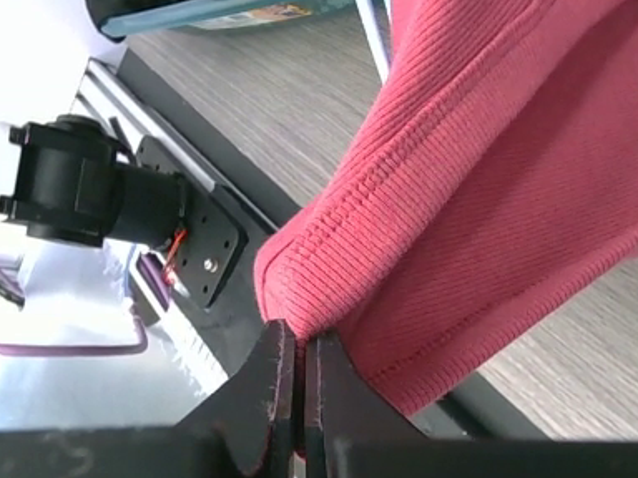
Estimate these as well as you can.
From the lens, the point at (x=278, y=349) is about 121 mm away.
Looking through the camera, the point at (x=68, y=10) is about 725 mm away.
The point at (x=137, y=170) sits 510 mm from the camera.
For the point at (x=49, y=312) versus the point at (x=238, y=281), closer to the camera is the point at (x=238, y=281).
